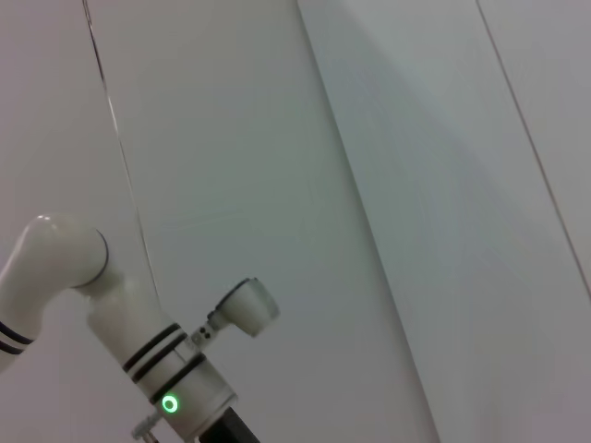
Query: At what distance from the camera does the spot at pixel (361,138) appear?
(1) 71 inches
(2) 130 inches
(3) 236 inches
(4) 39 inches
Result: 4
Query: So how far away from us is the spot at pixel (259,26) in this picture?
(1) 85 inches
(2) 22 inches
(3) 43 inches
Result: 3
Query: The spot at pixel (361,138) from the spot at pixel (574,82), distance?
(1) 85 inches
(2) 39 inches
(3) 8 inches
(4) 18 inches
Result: 4
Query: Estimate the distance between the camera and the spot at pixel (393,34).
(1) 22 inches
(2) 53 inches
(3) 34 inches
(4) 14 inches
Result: 3
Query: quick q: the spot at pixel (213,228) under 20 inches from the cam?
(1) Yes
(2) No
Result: 2
